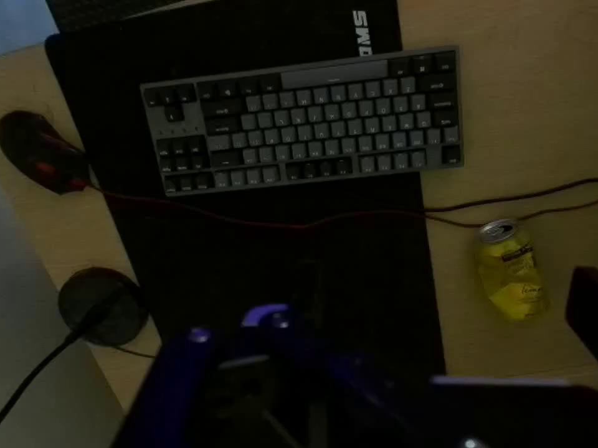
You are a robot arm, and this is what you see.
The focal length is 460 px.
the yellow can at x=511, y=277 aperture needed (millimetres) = 71
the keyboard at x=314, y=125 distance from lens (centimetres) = 53.1
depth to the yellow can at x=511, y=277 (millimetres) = 548
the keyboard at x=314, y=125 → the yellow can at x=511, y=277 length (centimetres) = 29.4
